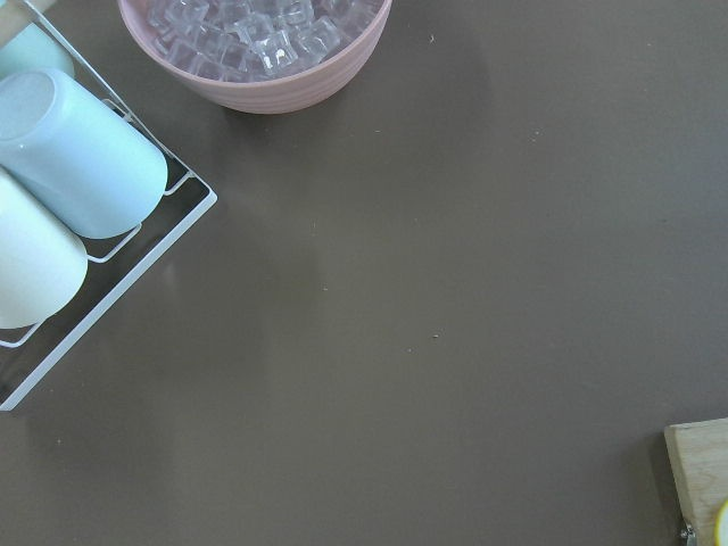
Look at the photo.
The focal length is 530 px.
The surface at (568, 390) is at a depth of 0.38 m.
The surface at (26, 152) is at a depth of 0.27 m.
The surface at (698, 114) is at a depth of 0.42 m.
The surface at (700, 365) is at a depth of 0.38 m.
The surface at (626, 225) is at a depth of 0.40 m.
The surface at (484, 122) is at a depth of 0.43 m.
